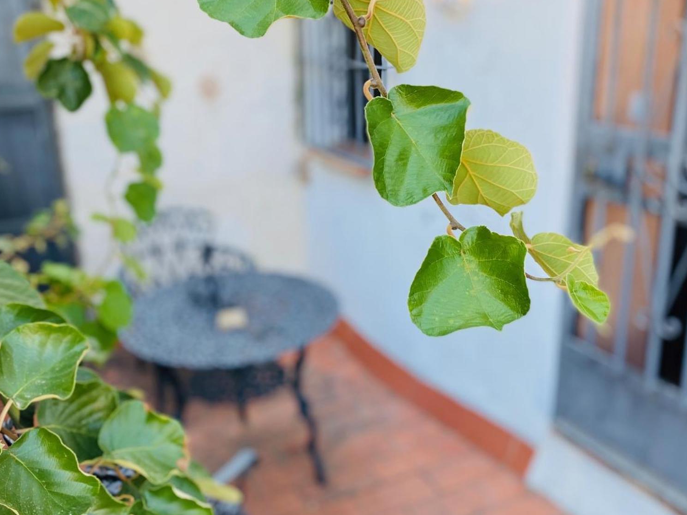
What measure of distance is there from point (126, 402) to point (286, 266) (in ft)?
11.7

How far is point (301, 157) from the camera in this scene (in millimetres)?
3910

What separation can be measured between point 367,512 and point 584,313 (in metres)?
2.26

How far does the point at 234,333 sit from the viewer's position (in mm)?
2505

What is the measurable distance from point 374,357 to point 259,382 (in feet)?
3.22

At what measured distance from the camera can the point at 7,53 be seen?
309 centimetres

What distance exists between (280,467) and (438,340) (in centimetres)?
88

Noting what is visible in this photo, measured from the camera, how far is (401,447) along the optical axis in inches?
112

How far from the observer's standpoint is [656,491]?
7.35 ft

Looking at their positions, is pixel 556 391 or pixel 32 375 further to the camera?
pixel 556 391

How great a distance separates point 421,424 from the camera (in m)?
2.98

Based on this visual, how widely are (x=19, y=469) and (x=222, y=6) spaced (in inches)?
12.4

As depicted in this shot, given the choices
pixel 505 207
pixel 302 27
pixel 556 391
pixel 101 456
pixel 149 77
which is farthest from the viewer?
pixel 302 27

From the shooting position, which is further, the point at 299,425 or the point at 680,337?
the point at 299,425

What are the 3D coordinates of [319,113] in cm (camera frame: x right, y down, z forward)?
(-14, -84, 374)

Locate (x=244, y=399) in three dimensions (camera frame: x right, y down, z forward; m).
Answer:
(-0.38, 0.54, 2.51)

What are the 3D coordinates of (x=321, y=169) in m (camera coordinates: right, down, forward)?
(-0.13, -0.51, 3.69)

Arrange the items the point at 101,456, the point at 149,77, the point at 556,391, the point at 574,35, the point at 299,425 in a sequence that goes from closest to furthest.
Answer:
the point at 101,456 < the point at 149,77 < the point at 574,35 < the point at 556,391 < the point at 299,425

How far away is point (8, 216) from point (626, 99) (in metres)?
2.94

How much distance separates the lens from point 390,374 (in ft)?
10.8

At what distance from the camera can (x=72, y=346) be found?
0.48 meters

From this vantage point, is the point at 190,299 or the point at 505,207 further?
the point at 190,299

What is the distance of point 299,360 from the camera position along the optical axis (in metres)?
2.58
